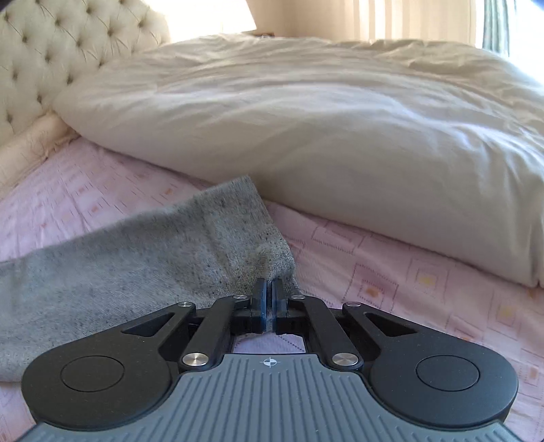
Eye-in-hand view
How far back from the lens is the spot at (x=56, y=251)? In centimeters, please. 21 centimeters
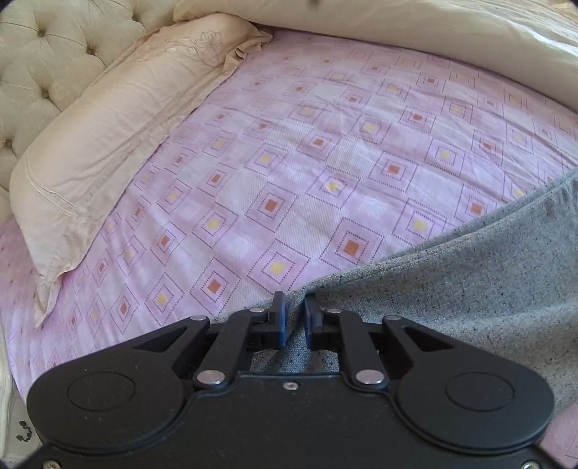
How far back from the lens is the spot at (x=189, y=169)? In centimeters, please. 30 centimeters
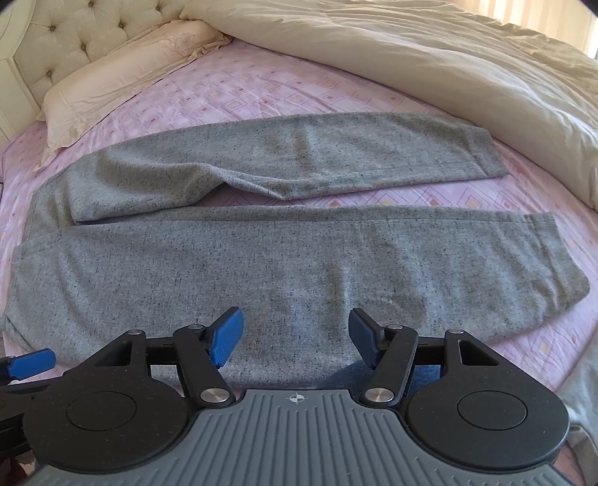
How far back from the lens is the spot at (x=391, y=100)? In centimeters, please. 41 centimeters
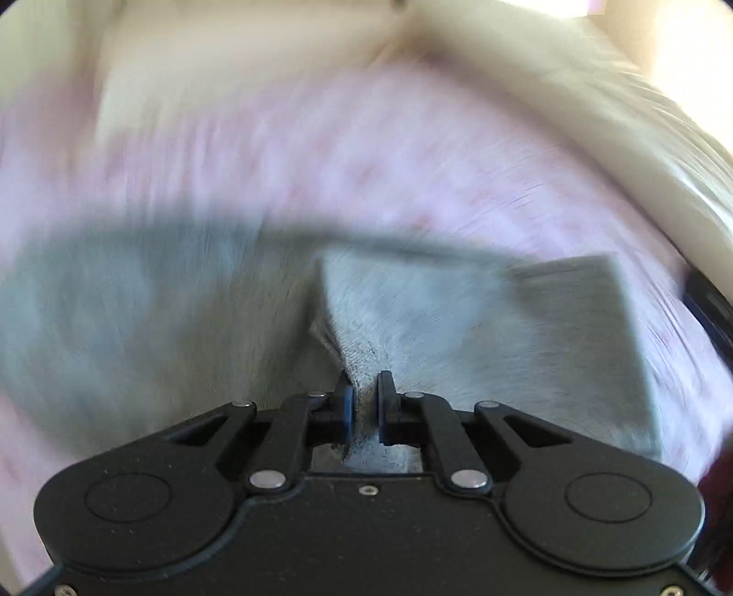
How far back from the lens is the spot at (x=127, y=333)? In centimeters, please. 20 centimeters
